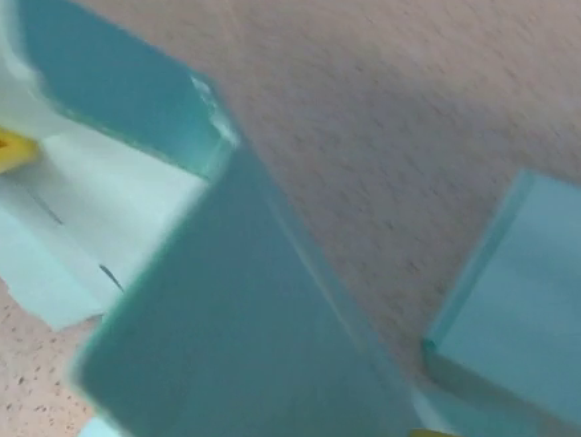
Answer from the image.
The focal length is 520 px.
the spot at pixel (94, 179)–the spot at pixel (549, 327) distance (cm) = 18.1
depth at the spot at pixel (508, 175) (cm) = 29.5
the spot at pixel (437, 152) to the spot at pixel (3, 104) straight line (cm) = 23.6
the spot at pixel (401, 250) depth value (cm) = 28.7
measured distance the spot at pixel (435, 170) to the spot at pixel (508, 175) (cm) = 4.2
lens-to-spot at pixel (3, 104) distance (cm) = 16.0
